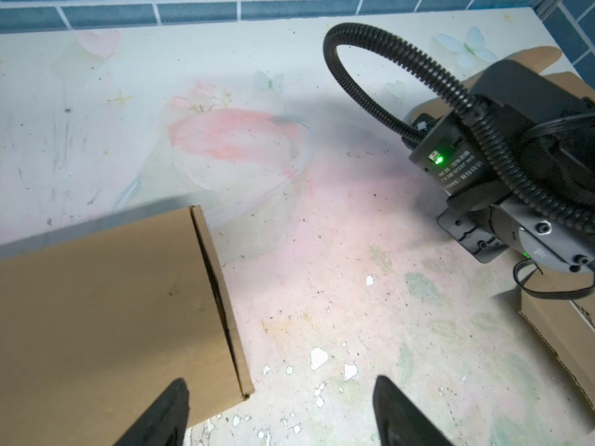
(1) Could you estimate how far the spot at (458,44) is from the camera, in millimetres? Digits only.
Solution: 490
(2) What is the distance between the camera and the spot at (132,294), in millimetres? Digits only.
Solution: 191
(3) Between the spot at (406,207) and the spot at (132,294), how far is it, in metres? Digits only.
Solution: 0.322
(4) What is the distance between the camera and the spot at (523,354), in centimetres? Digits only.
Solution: 30.1
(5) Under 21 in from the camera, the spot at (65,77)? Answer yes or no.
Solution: Yes
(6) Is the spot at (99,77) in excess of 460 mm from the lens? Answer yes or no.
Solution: No
